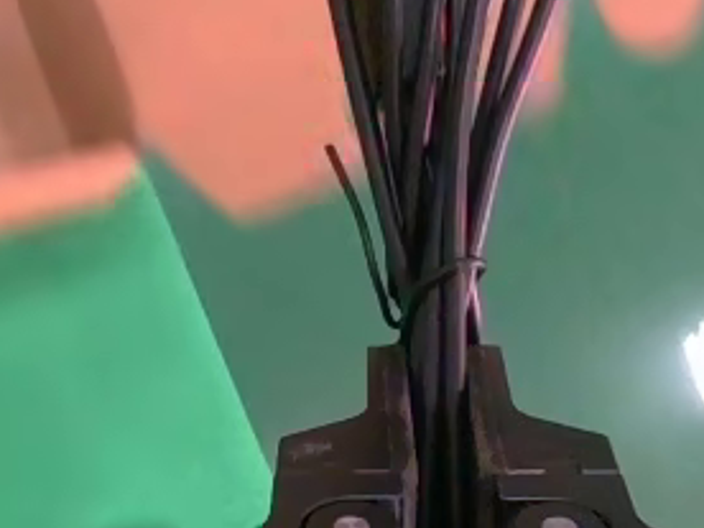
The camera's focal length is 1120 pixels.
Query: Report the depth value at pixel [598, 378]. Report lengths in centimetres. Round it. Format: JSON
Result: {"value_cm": 59}
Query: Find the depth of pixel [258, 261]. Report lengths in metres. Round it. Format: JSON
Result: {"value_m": 0.51}
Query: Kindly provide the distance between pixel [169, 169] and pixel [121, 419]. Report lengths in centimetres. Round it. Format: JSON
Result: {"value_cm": 11}
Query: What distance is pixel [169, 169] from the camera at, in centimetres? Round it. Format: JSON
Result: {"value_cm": 50}
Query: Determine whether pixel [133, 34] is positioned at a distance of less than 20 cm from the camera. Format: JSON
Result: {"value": false}
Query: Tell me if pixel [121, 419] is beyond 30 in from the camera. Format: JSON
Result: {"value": false}
